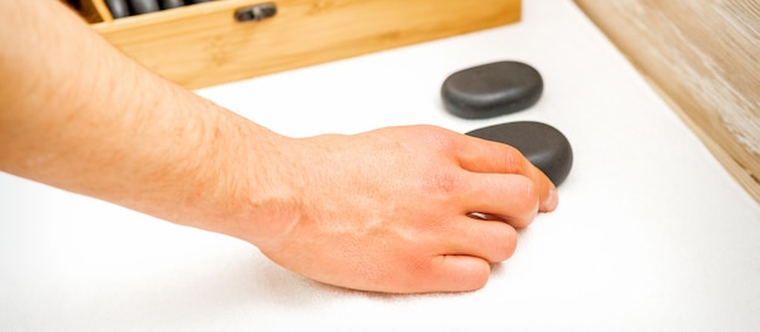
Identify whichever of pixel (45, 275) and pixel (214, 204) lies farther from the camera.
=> pixel (45, 275)
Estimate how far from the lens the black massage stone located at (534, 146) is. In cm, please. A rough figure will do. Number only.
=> 53
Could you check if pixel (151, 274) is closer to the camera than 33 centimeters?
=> No
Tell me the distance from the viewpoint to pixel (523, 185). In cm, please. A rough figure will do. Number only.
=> 49
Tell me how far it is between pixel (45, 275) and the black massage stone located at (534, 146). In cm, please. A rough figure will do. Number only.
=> 27
